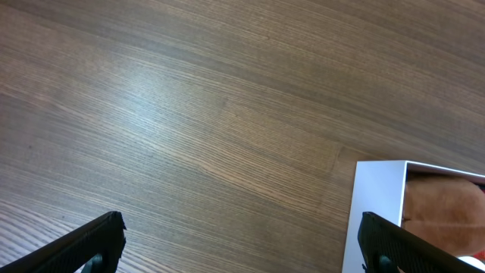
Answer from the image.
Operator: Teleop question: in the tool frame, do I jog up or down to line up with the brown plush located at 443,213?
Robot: Down.
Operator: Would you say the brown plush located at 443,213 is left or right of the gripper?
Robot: Right.
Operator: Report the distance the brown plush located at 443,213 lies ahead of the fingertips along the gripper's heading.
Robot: 4.6 in.
